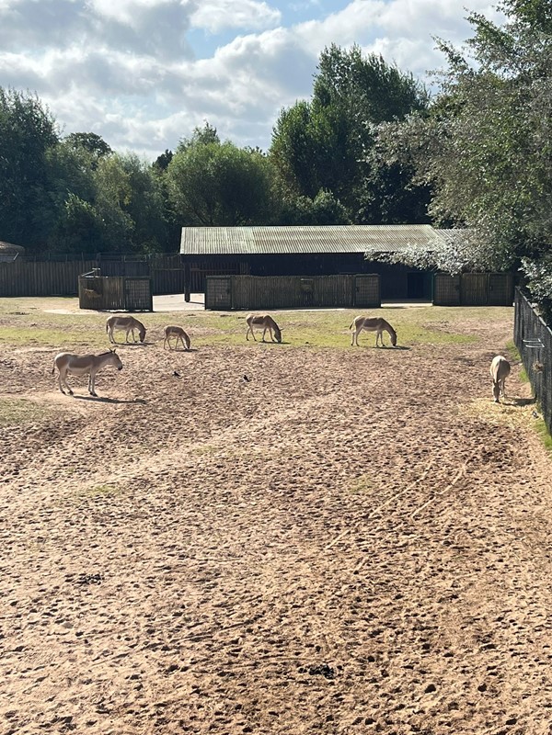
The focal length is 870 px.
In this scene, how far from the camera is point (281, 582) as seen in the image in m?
9.80

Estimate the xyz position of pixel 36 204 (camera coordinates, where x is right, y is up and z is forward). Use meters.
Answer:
(-19.68, 13.41, 71.56)

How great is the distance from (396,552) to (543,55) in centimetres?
1752

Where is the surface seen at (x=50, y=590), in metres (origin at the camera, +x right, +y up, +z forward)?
(-2.48, -2.45, 9.56)

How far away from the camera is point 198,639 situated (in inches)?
331

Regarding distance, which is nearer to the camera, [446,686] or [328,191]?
[446,686]

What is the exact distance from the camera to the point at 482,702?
734cm

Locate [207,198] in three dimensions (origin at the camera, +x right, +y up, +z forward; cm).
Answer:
(-598, 1472, 7600)

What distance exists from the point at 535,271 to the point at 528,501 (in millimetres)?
11927

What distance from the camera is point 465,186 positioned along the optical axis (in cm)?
2894

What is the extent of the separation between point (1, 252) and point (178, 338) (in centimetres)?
3933

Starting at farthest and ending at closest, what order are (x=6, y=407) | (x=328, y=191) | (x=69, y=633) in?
1. (x=328, y=191)
2. (x=6, y=407)
3. (x=69, y=633)

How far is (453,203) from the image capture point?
99.1 ft

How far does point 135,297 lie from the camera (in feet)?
144

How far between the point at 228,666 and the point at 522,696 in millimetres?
2567

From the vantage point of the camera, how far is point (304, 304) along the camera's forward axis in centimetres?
4659

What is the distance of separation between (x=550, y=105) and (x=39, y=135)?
6030cm

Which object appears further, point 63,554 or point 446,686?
point 63,554

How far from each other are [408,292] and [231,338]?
25.7 metres

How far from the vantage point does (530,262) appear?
24797 mm

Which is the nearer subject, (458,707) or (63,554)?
(458,707)

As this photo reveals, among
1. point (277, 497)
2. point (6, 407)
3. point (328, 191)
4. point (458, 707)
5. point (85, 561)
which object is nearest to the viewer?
point (458, 707)

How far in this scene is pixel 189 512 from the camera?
1220 centimetres
